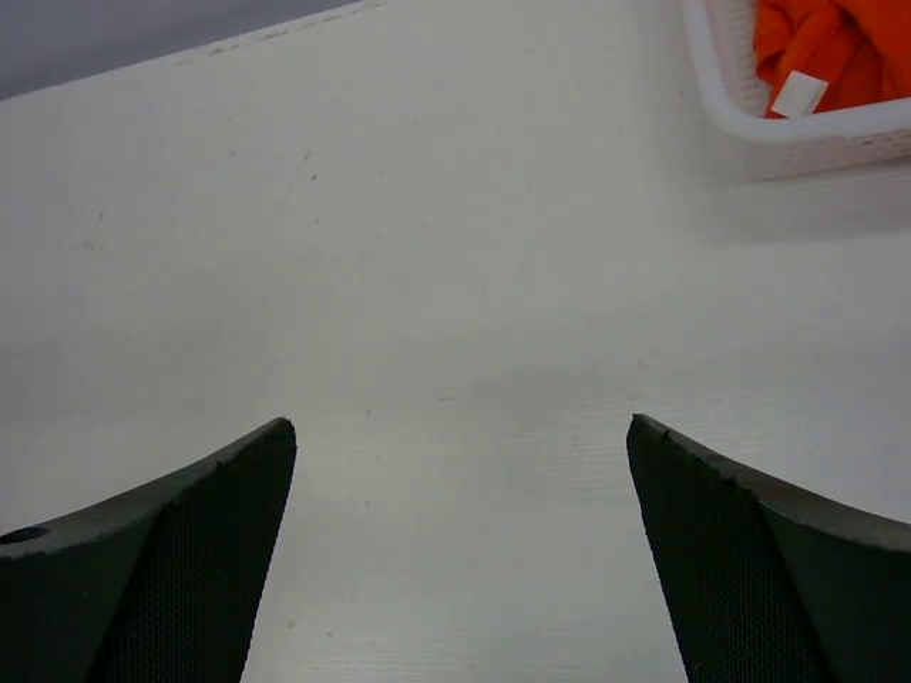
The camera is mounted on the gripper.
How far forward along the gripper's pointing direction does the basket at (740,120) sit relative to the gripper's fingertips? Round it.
8 inches

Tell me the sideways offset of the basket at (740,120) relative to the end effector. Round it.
Right by 6 inches

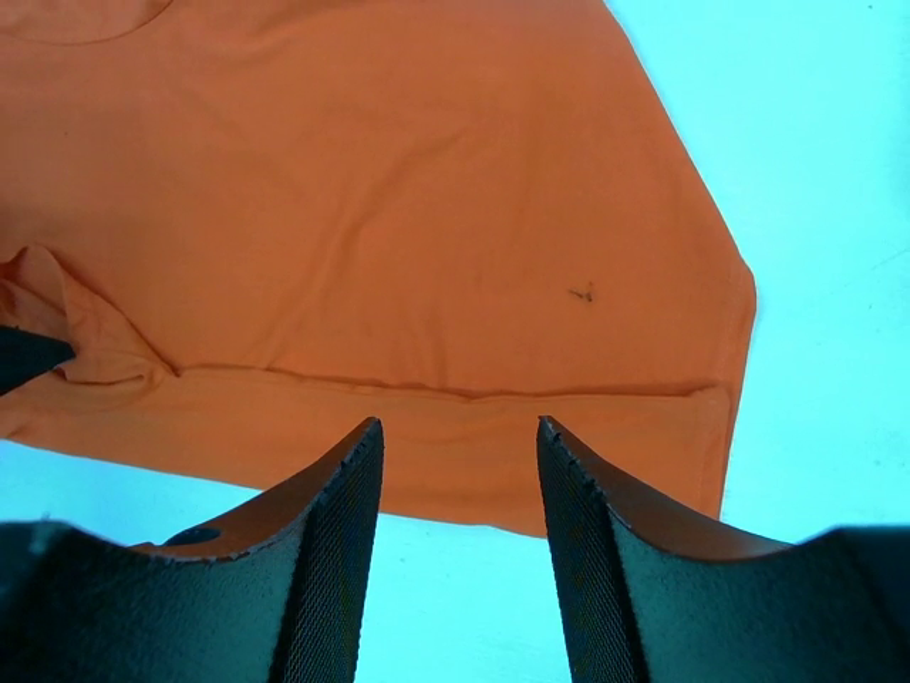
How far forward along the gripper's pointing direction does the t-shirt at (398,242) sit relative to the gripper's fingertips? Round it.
8 inches

